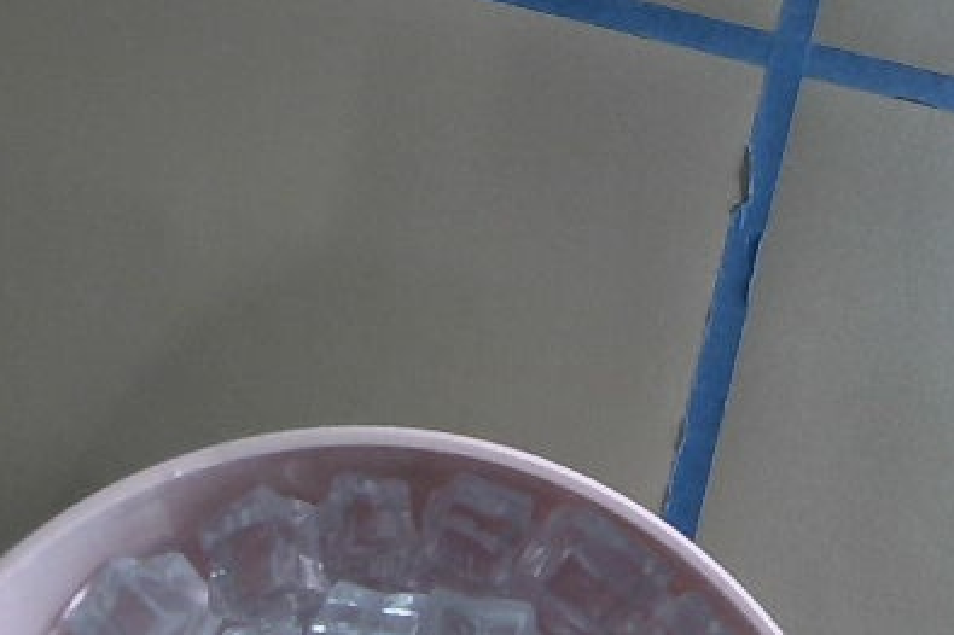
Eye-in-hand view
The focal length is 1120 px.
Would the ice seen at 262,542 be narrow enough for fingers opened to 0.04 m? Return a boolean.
True
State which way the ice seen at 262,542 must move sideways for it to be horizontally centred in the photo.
Right.
